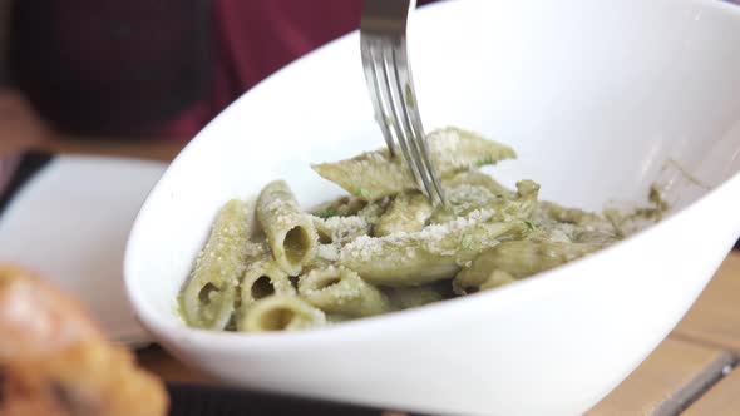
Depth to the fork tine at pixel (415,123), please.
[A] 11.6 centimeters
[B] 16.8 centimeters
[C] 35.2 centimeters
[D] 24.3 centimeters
C
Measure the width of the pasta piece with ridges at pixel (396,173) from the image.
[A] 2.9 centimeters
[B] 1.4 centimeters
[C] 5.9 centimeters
B
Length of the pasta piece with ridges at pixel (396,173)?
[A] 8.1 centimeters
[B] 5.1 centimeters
B
